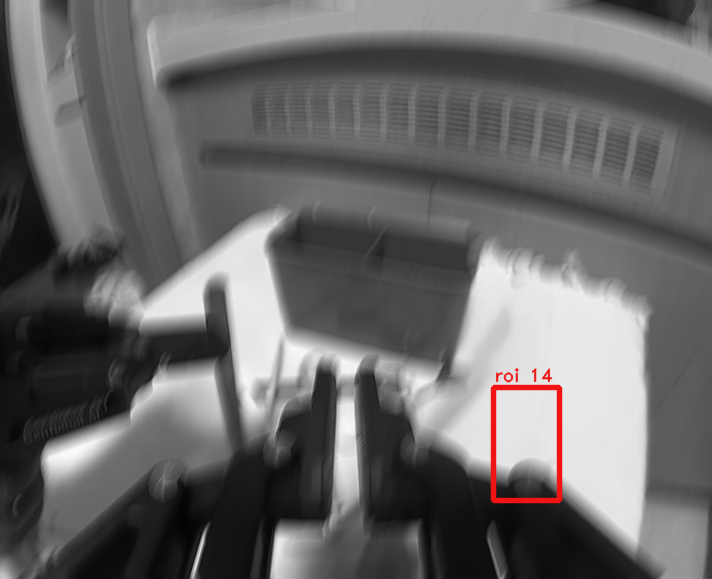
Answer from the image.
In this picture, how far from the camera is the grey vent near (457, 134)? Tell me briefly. 15.5 inches.
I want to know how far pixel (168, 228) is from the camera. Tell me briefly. Somewhere near 26.4 inches.
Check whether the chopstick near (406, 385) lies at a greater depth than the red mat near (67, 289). no
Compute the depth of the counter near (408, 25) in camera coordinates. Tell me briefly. Close to 12.7 inches.
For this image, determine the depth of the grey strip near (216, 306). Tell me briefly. Estimated at 7.2 inches.
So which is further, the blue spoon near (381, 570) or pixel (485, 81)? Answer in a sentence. That's pixel (485, 81).
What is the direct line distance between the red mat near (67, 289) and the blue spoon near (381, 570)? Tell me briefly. Approximately 68.7 inches.
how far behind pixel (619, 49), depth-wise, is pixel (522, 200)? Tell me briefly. About 7.1 inches.
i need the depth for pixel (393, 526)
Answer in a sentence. I'd say 2.8 inches.
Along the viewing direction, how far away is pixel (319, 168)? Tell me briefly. Looks like 20.9 inches.
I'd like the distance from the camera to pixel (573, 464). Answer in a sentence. I'd estimate 9.5 inches.
